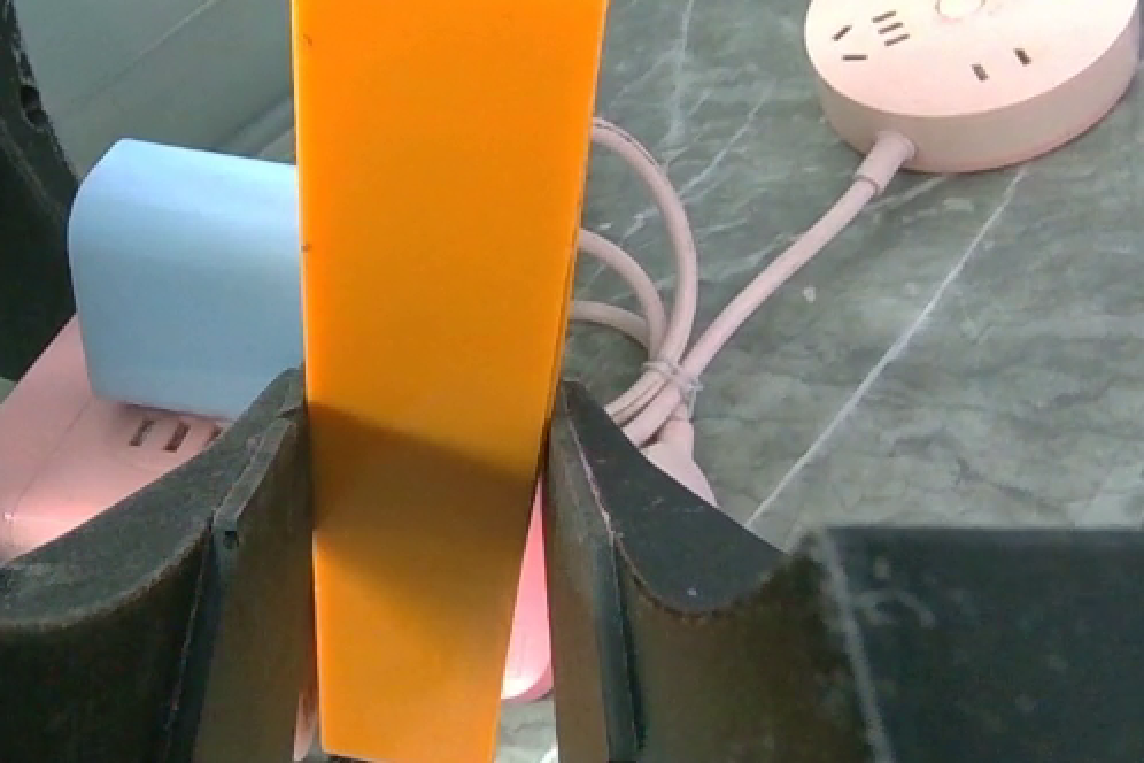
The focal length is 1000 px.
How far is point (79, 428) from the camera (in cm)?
16.7
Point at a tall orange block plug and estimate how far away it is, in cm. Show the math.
Pixel: (455, 189)
Edge pixels: (301, 276), (571, 299)
Apparent span = √((571 − 301)² + (299 − 276)²) = 271 px
Actual span ≈ 3.1 cm
Distance = focal length × actual span / apparent span = 1000 × 3.1 / 271 = 11.4 cm
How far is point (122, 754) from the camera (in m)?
0.073
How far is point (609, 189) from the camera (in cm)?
38.7
